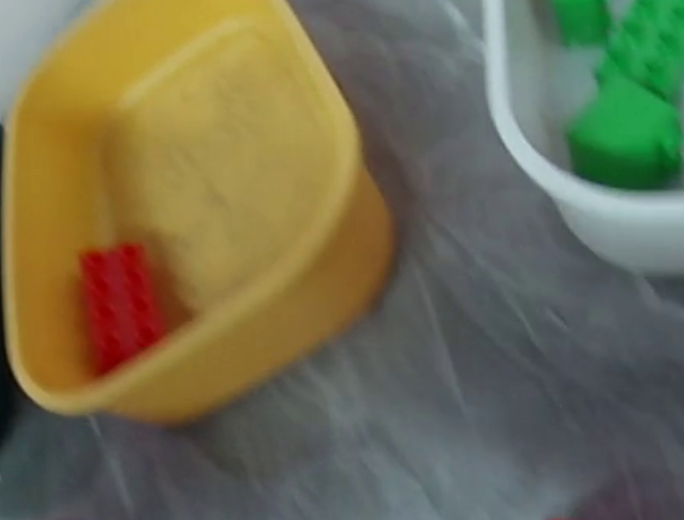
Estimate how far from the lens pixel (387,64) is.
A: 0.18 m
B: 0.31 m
B
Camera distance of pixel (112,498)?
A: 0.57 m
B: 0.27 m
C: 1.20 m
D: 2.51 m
B
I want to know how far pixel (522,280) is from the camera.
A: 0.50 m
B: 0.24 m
B
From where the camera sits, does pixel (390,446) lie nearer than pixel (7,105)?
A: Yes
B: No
A
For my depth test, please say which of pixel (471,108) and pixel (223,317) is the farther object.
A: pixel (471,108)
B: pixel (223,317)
A
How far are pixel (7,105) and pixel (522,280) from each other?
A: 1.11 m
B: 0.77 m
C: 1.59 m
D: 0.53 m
D
